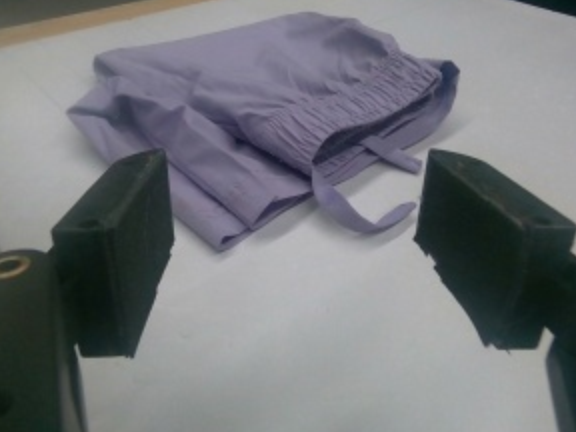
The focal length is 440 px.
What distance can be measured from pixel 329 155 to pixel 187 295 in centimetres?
11.9

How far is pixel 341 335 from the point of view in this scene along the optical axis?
17.7cm

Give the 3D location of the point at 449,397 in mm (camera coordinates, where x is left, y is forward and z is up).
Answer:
(-59, 162, -67)

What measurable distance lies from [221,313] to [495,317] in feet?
0.386

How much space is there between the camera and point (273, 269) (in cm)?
19.9

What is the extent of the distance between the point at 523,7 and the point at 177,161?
50.2cm

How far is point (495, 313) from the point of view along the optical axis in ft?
0.282

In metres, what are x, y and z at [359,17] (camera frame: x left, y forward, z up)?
(-0.076, 0.464, 0.213)

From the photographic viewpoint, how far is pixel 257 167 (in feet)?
0.752

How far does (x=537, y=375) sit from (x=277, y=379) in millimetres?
101

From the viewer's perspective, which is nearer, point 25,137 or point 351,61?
point 25,137

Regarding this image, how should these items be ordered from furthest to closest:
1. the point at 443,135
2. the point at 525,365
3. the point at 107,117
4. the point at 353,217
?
the point at 443,135 > the point at 107,117 > the point at 353,217 > the point at 525,365

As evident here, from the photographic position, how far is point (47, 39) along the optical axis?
37.4cm

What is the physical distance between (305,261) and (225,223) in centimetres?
4.3

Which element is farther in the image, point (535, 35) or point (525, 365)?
point (535, 35)

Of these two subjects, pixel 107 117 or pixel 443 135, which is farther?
pixel 443 135

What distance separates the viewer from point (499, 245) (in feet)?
0.274

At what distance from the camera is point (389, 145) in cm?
26.9

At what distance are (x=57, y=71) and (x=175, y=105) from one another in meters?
0.156

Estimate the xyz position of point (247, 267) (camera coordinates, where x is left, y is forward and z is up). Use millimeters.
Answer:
(19, 198, -23)

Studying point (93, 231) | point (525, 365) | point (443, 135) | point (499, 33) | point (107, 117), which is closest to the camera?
point (93, 231)

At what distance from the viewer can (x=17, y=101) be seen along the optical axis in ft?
0.961

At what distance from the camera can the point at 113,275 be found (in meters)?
0.076
